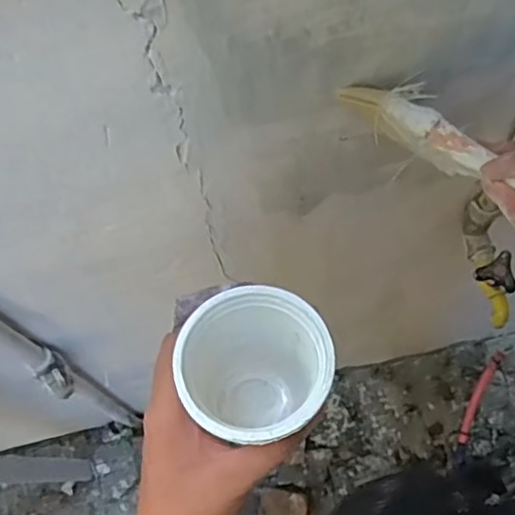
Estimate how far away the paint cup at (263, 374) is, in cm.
42.3
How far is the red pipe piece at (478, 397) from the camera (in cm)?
137.2
